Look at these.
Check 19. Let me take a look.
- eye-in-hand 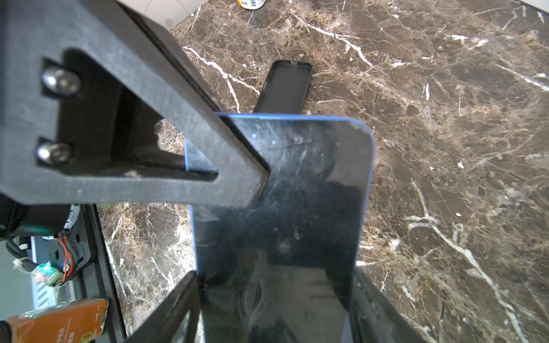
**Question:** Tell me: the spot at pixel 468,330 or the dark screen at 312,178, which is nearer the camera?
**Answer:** The dark screen at 312,178.

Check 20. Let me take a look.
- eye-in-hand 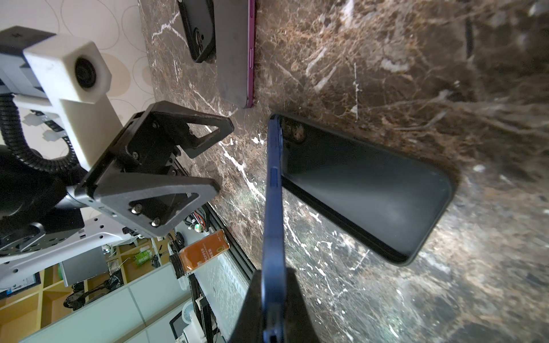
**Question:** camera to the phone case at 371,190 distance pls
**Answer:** 0.143m.

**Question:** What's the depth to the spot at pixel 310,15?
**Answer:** 0.145m.

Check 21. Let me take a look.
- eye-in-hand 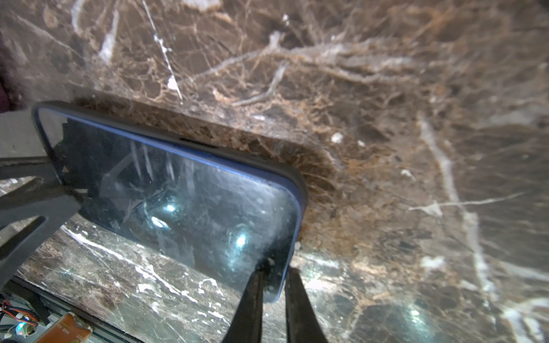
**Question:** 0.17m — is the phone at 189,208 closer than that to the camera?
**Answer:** Yes.

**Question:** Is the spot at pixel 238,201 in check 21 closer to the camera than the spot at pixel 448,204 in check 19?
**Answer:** Yes.

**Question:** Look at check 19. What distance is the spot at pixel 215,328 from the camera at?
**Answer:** 0.092m.

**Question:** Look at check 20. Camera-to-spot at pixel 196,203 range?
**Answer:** 0.161m.

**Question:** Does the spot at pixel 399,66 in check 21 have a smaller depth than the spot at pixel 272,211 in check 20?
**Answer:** Yes.

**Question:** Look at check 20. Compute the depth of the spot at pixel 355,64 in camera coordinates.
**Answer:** 0.130m.

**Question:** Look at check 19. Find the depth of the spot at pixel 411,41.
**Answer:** 0.296m.

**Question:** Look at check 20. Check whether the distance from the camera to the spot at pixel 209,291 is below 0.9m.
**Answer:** Yes.

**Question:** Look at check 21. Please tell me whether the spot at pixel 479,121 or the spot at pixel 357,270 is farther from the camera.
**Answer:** The spot at pixel 357,270.

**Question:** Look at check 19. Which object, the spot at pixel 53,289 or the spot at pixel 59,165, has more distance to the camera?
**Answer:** The spot at pixel 53,289.

